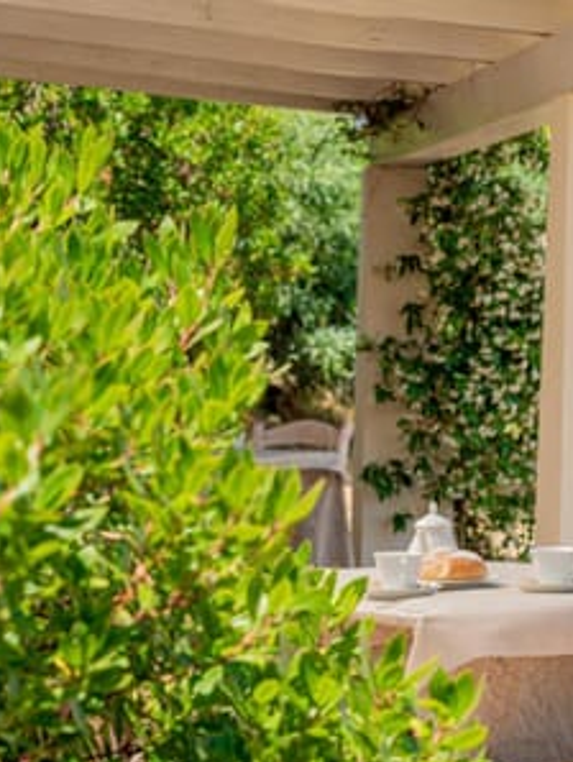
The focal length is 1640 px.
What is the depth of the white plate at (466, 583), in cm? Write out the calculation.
Endpoints: (430, 584), (496, 580)
Physical size ≈ 16.5 cm
Size in pixels = √((496 − 430)² + (584 − 580)²) = 66 px
Depth = focal length × physical size ÷ size in pixels = 1640 × 16.5 ÷ 66 = 410.0 cm
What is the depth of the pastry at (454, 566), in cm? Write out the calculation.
Endpoints: (420, 567), (487, 566)
Physical size ≈ 16.6 cm
Size in pixels = √((487 − 420)² + (567 − 566)²) = 67 px
Depth = focal length × physical size ÷ size in pixels = 1640 × 16.6 ÷ 67 = 406.3 cm
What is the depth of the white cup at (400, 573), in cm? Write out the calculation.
Endpoints: (373, 569), (420, 569)
Physical size ≈ 11.1 cm
Size in pixels = 420 − 373 = 47 px
Depth = focal length × physical size ÷ size in pixels = 1640 × 11.1 ÷ 47 = 387.3 cm
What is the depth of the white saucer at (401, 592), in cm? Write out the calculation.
Endpoints: (366, 594), (436, 591)
Physical size ≈ 16.5 cm
Size in pixels = √((436 − 366)² + (594 − 591)²) = 70 px
Depth = focal length × physical size ÷ size in pixels = 1640 × 16.5 ÷ 70 = 386.6 cm
